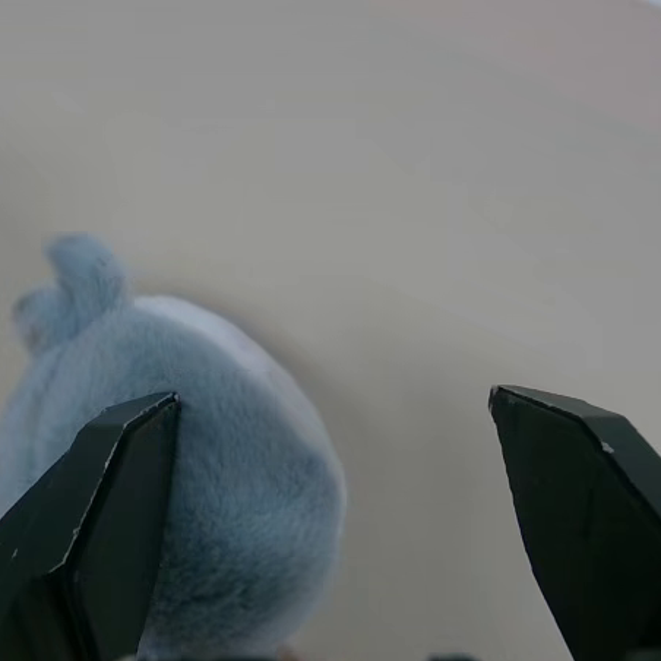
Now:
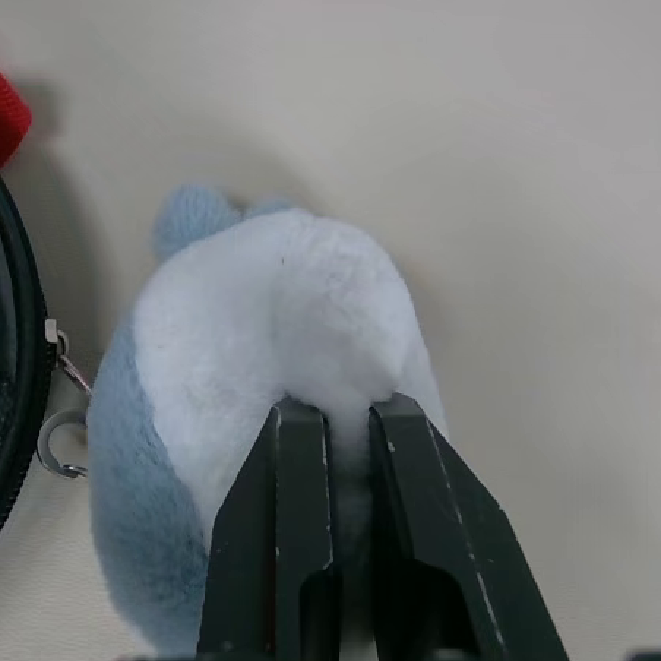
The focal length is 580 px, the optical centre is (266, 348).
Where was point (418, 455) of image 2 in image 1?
on the gripper
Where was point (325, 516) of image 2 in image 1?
on the gripper
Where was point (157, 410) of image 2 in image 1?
moved
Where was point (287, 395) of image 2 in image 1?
moved
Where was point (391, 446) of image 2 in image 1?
on the gripper
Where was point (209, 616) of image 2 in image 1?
on the gripper
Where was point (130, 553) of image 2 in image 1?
moved
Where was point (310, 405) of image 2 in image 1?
moved
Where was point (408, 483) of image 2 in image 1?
on the gripper
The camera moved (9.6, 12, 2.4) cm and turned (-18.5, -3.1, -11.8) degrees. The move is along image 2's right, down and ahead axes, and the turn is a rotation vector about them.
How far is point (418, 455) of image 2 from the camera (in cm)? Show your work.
Same point in image 1: it moves with the camera, so can't triangulate
Depth ≈ 7.5 cm
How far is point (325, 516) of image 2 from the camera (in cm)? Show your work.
Same point in image 1: it moves with the camera, so can't triangulate
Depth ≈ 6.6 cm
